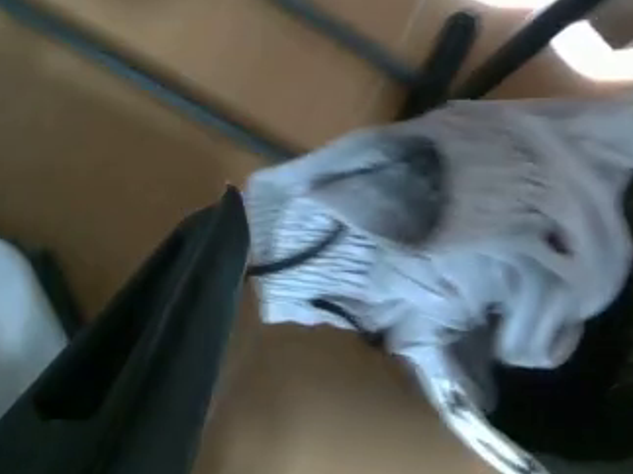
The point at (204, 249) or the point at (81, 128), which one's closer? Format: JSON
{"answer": "point at (204, 249)"}

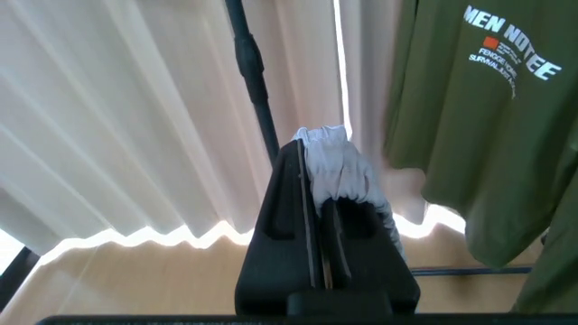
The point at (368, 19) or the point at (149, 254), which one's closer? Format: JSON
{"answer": "point at (368, 19)"}

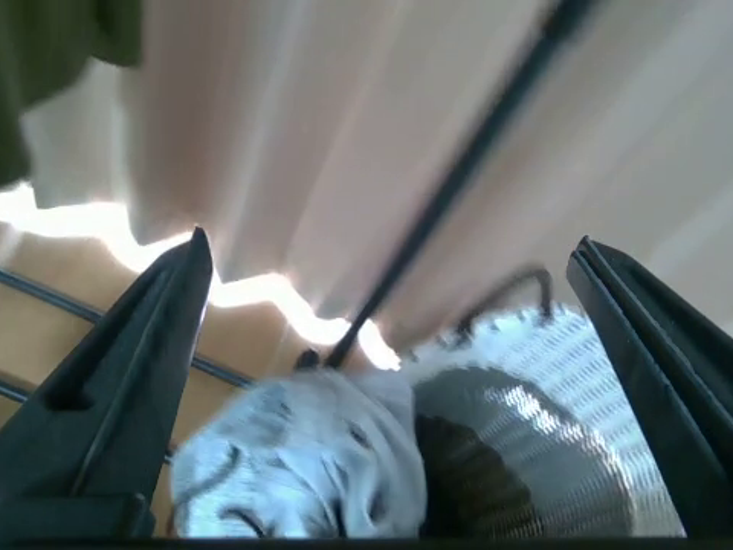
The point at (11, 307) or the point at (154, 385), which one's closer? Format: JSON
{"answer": "point at (154, 385)"}

